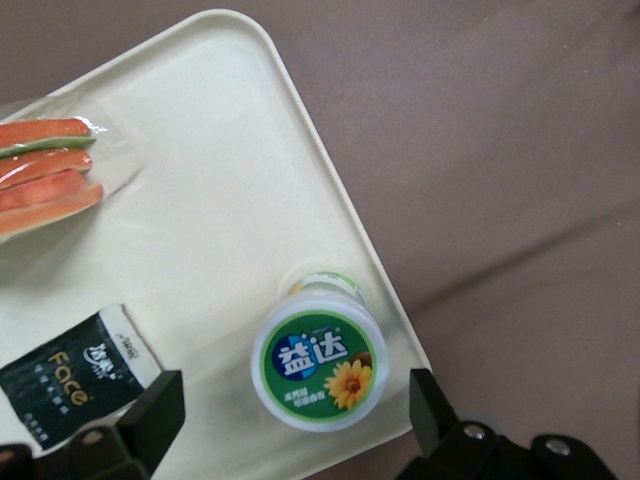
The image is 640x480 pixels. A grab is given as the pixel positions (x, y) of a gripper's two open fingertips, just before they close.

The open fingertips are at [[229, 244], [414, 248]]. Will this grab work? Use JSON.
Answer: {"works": false, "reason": "slips"}

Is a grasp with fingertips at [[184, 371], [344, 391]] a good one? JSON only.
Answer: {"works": false, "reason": "finger_hits_object"}

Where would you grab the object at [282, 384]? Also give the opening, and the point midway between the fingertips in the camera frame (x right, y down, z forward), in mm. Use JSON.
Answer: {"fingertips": [[241, 329], [405, 352]], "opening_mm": 77, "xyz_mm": [-1, 46, 178]}

